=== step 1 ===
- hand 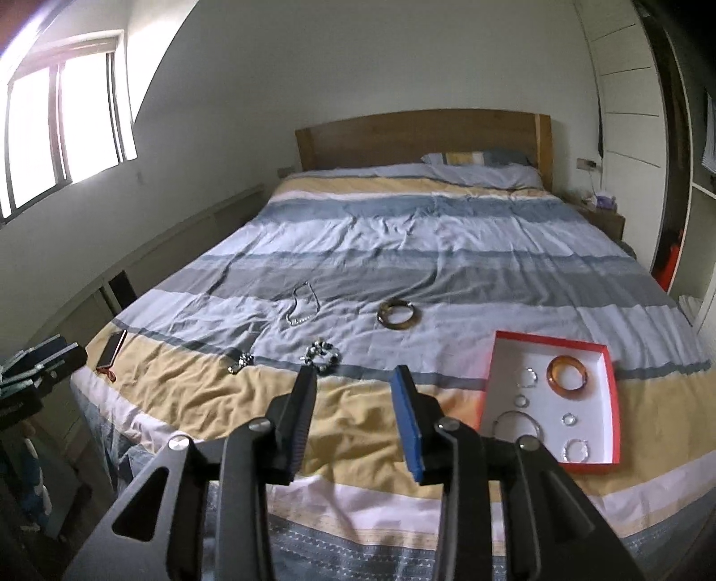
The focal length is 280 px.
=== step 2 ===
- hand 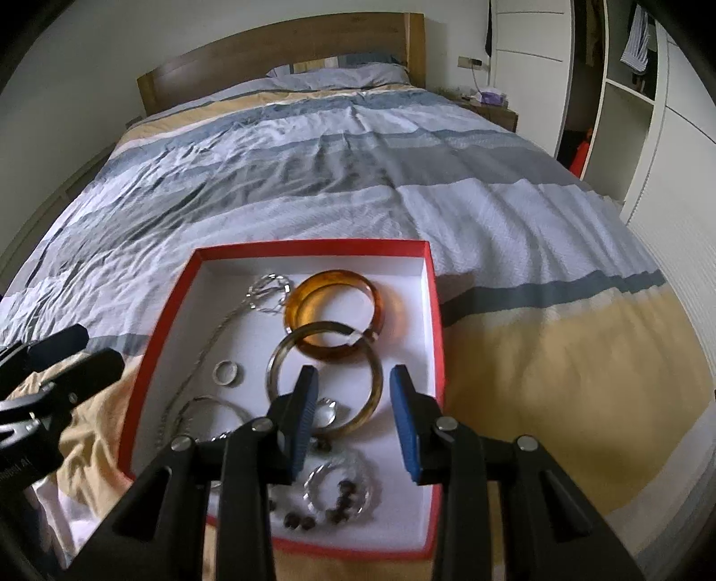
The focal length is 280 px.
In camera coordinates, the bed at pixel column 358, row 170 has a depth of 0.4 m.
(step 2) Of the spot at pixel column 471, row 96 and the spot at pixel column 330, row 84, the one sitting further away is the spot at pixel column 471, row 96.
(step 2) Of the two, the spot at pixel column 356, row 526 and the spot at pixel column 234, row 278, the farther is the spot at pixel column 234, row 278.
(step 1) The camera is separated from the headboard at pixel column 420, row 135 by 1.6 m.
